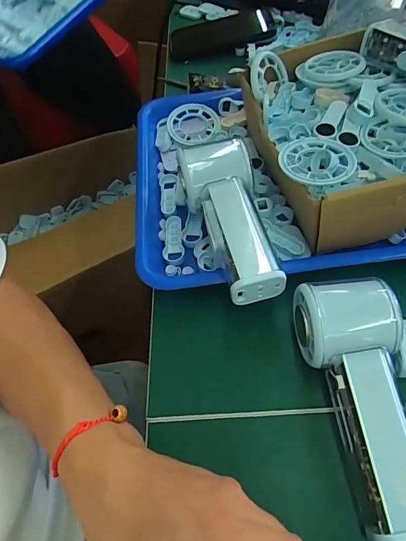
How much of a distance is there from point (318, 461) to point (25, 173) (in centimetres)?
77.7

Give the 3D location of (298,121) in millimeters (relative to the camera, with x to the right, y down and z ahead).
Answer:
(83, -130, 321)

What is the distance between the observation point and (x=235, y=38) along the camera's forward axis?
497 millimetres

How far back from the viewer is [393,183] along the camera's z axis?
25.2 cm

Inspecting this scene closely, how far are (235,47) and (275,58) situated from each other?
7.55 inches

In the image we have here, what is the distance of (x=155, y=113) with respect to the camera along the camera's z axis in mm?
426

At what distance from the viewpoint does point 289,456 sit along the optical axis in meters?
0.254

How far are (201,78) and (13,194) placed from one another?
0.541m

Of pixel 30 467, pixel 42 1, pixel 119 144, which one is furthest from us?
pixel 119 144

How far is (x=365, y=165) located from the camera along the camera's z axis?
0.957 feet

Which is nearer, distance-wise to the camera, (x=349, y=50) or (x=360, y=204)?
(x=360, y=204)

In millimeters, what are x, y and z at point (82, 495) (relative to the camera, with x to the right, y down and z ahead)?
(-62, 117, 203)

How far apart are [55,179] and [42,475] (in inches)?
26.14

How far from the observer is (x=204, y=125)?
1.385 ft

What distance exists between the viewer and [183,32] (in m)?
0.543

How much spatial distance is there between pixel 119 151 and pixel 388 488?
78.7 cm

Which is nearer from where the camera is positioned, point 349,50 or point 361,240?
point 361,240

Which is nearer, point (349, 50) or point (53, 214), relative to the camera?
point (349, 50)

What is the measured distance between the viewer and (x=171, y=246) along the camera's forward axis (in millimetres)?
346

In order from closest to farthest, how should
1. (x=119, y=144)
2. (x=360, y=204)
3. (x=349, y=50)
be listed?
(x=360, y=204)
(x=349, y=50)
(x=119, y=144)

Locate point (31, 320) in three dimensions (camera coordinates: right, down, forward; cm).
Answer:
(-12.5, 3.6, 28.3)

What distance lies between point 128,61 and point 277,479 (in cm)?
95.9

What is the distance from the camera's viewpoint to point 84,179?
0.855m
